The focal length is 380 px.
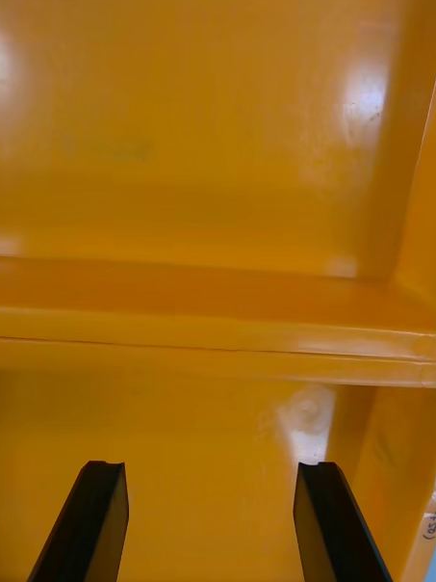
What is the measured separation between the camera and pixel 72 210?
213 mm

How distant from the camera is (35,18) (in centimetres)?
18.2

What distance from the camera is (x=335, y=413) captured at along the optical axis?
26.9 cm

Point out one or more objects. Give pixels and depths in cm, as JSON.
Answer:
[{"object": "orange bin floor", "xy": [182, 434], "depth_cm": 26.7}]

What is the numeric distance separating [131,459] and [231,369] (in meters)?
0.142

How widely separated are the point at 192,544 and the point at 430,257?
0.277 m

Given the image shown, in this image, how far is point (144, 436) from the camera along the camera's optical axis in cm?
26.6

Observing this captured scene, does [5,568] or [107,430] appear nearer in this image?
[107,430]

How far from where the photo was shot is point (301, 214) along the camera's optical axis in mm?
220

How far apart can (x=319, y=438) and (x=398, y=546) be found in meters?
0.079

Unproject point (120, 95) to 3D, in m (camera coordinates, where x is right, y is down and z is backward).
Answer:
(-0.051, -0.102, -0.195)

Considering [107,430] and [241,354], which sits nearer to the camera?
[241,354]

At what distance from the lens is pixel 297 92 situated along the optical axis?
0.653ft

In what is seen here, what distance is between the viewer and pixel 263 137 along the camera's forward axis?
20.5cm

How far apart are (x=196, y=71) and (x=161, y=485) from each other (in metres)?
0.273

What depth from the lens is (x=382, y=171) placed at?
21.5 cm

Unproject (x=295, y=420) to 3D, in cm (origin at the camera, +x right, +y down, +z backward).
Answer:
(5.5, 9.1, -26.8)

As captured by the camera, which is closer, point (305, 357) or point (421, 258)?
point (305, 357)
